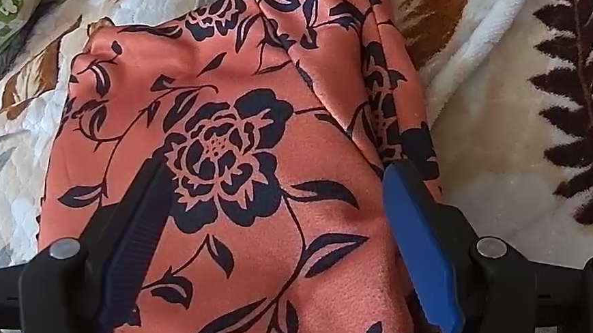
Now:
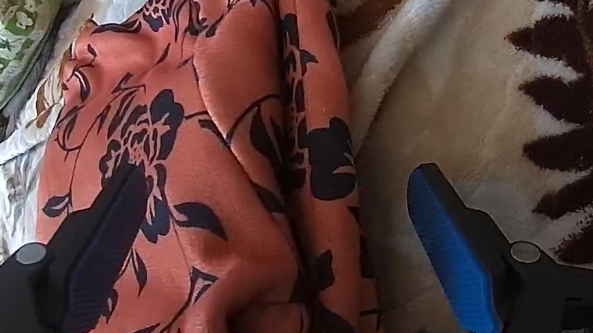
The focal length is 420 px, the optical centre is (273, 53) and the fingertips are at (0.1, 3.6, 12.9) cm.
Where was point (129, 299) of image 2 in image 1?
[214, 284]
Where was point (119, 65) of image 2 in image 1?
[149, 66]
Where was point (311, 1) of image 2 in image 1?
[393, 35]
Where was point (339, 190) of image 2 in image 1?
[429, 174]
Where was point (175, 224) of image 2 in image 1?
[289, 201]
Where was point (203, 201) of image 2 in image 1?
[332, 179]
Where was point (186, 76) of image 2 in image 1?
[285, 78]
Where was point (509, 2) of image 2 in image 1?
[529, 56]
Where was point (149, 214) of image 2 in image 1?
[244, 199]
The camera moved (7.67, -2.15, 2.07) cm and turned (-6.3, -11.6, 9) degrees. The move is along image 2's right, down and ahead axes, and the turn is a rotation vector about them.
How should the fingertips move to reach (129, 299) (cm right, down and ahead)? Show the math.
Match in image 1: (214, 284)
Lens distortion: too large to triangulate
Estimated depth ≈ 13.5 cm
Right of the camera ≈ -5.6 cm
Down from the camera ≈ 9.5 cm
Offset = (right, down, depth) - fingertips = (-5.6, 9.5, 13.5) - (0.1, 3.6, 12.9) = (-5.7, 5.9, 0.6) cm
Would the fingertips close on that exact spot? no
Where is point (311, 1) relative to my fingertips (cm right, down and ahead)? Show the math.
Match in image 1: (393, 35)
Lens distortion: small
Without the rotation = (393, 35) rotated by (6.3, 11.6, -9) degrees = (486, -43)
Disparity in x = 486 - 311 = 175 px
Pixels from centre = 486 - 273 = 213 px
Depth = (focal length · move right - pixels from centre · move ahead) / disparity = (420 · 7.67 - 213 · 2.07) / 175 = (3221.4 - 440.91) / 175 = 2780.49 / 175 = 15.9 cm
Right of the camera = (x - centre x) · depth / focal length = (311 - 273) · 15.9 / 420 = 1.4 cm
Down from the camera = (y - centre y) · depth / focal length = (1 - 53) · 15.9 / 420 = -2.0 cm
Offset = (right, down, depth) - fingertips = (1.4, -2.0, 15.9) - (0.1, 3.6, 12.9) = (1.3, -5.6, 3.0) cm
Would the fingertips close on that exact spot? no
